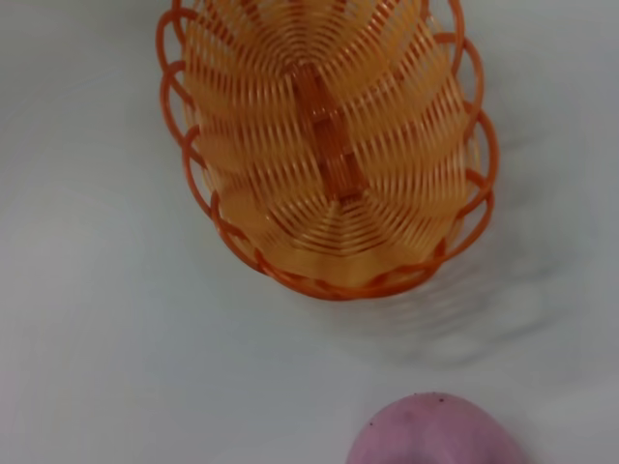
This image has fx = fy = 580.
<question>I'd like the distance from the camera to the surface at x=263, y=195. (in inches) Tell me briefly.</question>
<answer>In this image, the depth of the surface at x=263, y=195 is roughly 9.9 in.</answer>
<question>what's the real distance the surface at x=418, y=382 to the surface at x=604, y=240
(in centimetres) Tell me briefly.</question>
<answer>Going straight from the surface at x=418, y=382 to the surface at x=604, y=240 covers 9.7 cm.</answer>
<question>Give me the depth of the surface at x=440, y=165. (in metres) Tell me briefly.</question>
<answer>The distance from the camera to the surface at x=440, y=165 is 0.238 m.</answer>
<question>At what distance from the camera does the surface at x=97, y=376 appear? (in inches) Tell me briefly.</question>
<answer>The camera is separated from the surface at x=97, y=376 by 9.4 in.</answer>
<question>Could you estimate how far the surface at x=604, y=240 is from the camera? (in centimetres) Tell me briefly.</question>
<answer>From where the picture was taken, the surface at x=604, y=240 is about 24.2 cm away.</answer>
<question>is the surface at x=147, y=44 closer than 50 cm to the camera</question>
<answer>yes</answer>
